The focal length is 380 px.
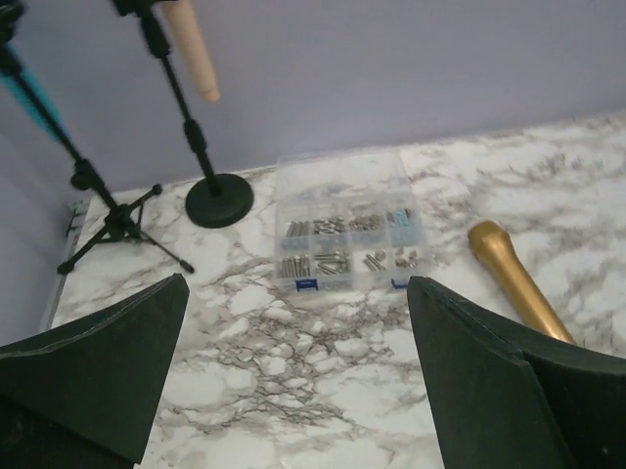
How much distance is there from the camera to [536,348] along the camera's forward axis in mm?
78

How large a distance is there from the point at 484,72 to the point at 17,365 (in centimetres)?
67.1

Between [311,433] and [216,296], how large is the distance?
0.211m

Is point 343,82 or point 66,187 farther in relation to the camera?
point 66,187

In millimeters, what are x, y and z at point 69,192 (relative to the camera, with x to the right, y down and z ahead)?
(-417, -79, 644)

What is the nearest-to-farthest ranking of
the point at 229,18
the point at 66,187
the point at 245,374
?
the point at 245,374 < the point at 229,18 < the point at 66,187

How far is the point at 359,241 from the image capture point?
1.755 ft

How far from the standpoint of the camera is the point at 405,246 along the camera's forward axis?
527 millimetres

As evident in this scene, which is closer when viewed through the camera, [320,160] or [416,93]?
[416,93]

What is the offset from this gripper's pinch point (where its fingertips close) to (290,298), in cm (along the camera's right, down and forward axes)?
(-2.7, 5.8, 35.0)

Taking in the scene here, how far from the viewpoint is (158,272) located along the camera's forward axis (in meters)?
0.541

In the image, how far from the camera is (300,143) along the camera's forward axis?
0.645 meters

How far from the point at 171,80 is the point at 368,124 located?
0.317 m

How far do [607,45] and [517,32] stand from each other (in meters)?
0.162

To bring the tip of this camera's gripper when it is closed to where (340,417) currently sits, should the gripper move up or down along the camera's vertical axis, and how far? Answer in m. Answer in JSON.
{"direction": "down", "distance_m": 0.171}

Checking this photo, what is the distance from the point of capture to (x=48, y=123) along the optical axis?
408mm

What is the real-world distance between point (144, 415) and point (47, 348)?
0.143 feet

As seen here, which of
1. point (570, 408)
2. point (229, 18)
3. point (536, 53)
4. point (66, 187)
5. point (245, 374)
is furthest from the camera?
point (66, 187)

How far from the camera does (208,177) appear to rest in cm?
57.2

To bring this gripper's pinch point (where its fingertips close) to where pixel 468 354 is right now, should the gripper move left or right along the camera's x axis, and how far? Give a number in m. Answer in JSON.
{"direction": "right", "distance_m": 0.044}

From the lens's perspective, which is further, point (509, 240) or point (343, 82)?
point (343, 82)

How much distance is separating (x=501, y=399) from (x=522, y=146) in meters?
0.677

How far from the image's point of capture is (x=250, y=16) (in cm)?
48.2

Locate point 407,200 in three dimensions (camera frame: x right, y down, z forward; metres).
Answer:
(0.140, -0.059, 0.584)

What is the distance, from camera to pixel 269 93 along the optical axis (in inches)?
22.39

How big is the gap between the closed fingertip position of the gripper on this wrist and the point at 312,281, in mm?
317

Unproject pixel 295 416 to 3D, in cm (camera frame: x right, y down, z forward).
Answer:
(-2.1, 19.0, 40.8)
